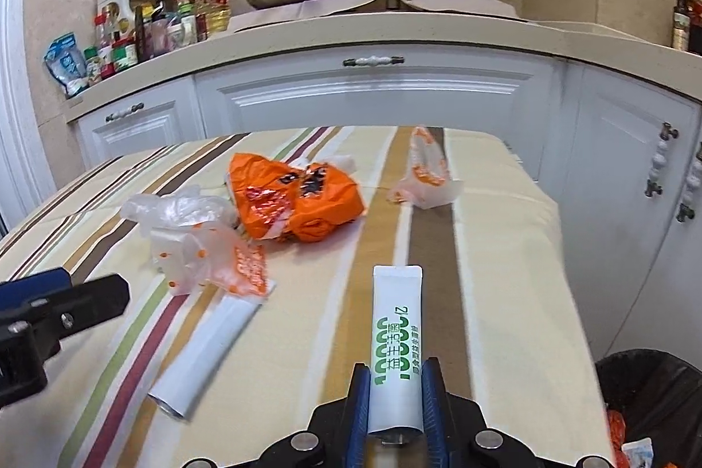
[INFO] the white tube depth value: 5.2 inches
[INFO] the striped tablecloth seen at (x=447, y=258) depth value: 8.0 inches
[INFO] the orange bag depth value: 7.8 inches
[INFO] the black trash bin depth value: 12.4 inches
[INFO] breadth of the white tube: 0.7 inches
